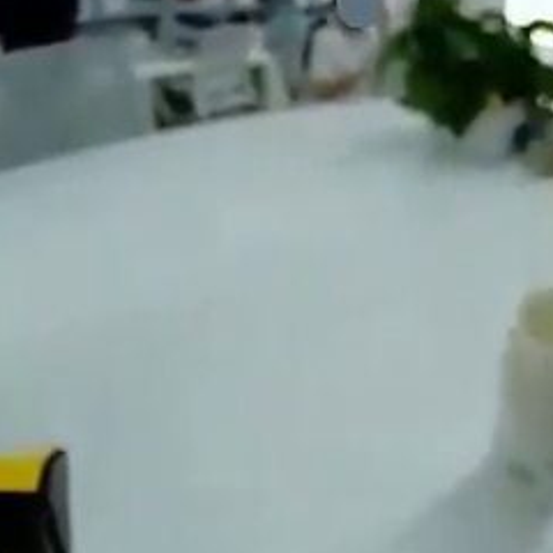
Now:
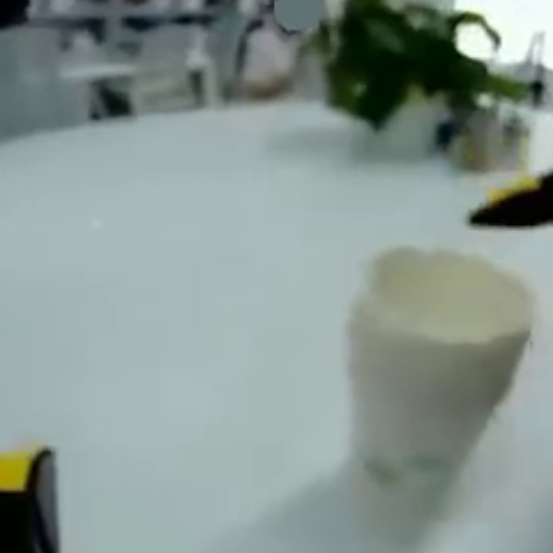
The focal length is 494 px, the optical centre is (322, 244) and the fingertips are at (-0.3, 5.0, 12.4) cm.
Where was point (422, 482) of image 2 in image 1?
out of view
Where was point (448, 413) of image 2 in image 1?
out of view
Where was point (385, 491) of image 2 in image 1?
[525, 492]
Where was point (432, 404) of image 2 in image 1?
out of view
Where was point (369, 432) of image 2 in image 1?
[512, 437]
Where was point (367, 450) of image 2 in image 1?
[510, 455]
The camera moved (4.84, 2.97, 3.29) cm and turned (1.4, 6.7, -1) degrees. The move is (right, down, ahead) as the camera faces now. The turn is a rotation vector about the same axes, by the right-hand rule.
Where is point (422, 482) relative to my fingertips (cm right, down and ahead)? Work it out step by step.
Same point in image 1: out of view, so can't triangulate
Estimated depth ≈ 19.8 cm
Right of the camera ≈ 4.5 cm
Down from the camera ≈ 10.6 cm
From the fingertips = (right, down, depth) - fingertips = (4.5, 10.6, 19.8) - (-0.3, 5.0, 12.4) = (4.8, 5.6, 7.4) cm
Between the fingers? no
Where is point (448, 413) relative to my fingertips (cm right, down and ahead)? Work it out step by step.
Same point in image 1: out of view, so can't triangulate
Estimated depth ≈ 17.2 cm
Right of the camera ≈ 4.7 cm
Down from the camera ≈ 6.3 cm
From the fingertips = (right, down, depth) - fingertips = (4.7, 6.3, 17.2) - (-0.3, 5.0, 12.4) = (5.0, 1.3, 4.8) cm
Between the fingers? no
